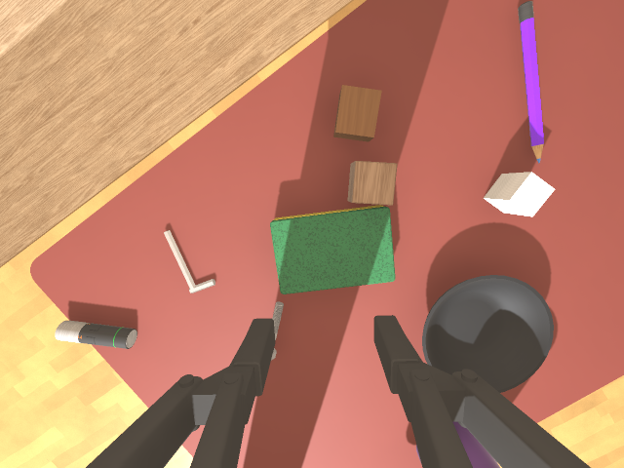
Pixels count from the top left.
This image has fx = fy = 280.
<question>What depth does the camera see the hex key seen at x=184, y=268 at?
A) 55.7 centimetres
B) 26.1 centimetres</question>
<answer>B) 26.1 centimetres</answer>
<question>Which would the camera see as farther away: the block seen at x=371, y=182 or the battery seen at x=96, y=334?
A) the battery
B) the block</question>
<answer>A) the battery</answer>
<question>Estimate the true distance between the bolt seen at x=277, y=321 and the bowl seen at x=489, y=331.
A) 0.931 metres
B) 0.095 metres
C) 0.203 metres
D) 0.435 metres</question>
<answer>C) 0.203 metres</answer>
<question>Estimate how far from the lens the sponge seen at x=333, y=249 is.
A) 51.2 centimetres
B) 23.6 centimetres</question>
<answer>B) 23.6 centimetres</answer>
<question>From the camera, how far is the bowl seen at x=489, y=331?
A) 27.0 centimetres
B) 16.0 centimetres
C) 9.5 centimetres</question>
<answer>A) 27.0 centimetres</answer>
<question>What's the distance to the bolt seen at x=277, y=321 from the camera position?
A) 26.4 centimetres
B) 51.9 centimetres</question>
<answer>A) 26.4 centimetres</answer>
